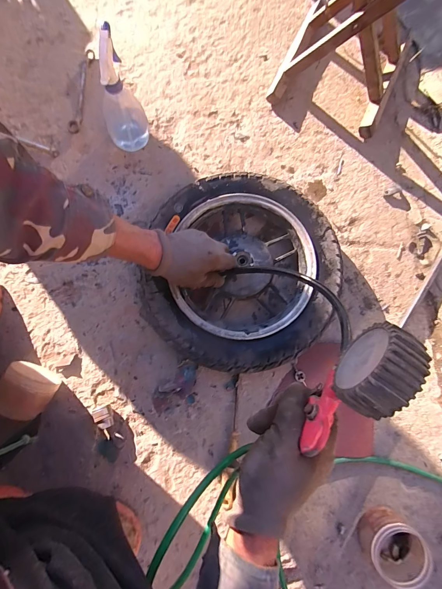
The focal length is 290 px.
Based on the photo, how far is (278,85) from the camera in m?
0.62

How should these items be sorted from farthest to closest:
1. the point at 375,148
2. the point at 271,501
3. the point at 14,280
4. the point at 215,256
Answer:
1. the point at 375,148
2. the point at 14,280
3. the point at 215,256
4. the point at 271,501

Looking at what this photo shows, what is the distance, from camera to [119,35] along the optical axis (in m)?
0.68

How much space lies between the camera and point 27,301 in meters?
0.56

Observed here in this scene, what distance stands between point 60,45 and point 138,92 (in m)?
0.23

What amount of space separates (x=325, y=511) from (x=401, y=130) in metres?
0.77

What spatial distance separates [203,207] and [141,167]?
194 mm

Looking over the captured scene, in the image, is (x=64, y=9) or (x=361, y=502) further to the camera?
(x=64, y=9)

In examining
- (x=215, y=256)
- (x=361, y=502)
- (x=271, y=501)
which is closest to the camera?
(x=271, y=501)

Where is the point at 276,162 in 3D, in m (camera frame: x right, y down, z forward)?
(0.119, -0.285, 0.623)

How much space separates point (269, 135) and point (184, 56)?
0.921 ft

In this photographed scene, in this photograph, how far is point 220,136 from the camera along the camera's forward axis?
638 mm

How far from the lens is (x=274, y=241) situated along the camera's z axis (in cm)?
55.5

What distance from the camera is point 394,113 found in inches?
24.96

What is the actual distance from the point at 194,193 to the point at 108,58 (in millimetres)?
249

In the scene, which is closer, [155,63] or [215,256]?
[215,256]

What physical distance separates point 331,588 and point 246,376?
36.2cm

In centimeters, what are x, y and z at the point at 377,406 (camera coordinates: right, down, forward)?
(11.1, 7.9, 20.3)

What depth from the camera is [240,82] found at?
2.179ft

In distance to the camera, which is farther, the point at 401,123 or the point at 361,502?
the point at 401,123

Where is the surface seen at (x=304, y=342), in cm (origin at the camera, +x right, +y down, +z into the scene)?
(14.3, 8.2, 49.4)

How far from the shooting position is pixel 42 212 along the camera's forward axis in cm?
31.0

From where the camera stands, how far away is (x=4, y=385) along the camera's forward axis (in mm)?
452
